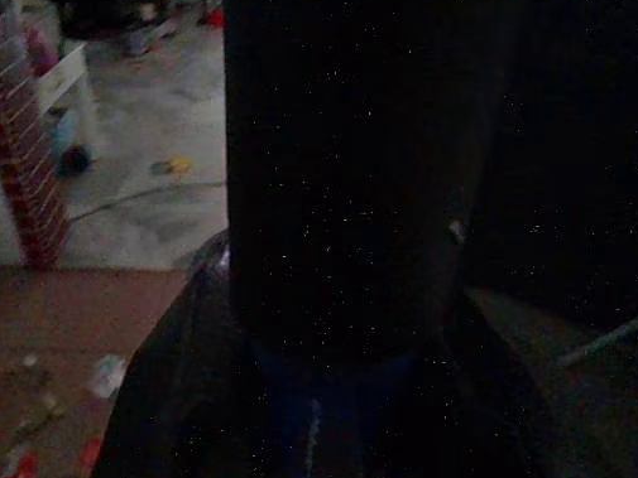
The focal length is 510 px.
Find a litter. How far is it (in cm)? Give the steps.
Position in the image: (111, 368)
Edge pixels: (101, 398), (114, 354)
Apparent span = sqrt((114 - 101)^2 + (398 - 354)^2) = 46 px
Actual span: about 9.3 cm
Depth = focal length * actual span / apparent span = 510 * 9.3 / 46 = 103.1 cm
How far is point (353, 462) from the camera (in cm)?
7.1
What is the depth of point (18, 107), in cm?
113.8
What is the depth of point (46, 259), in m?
1.306
